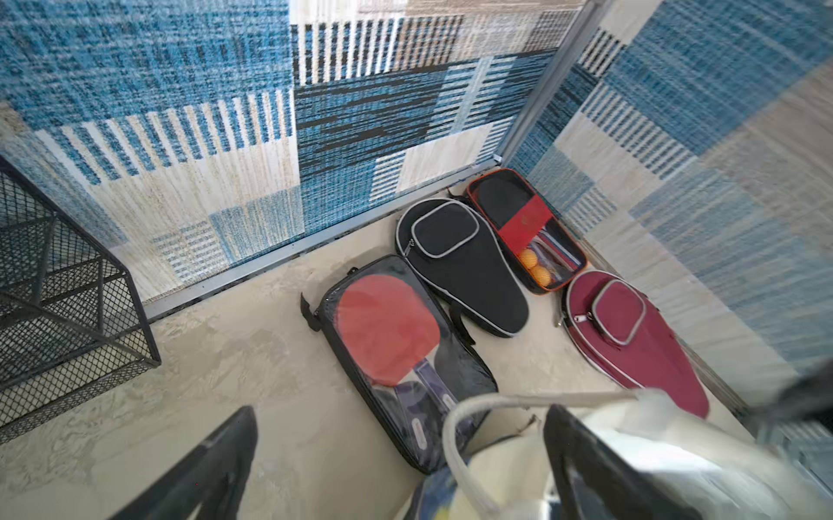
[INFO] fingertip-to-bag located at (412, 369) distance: 35 centimeters
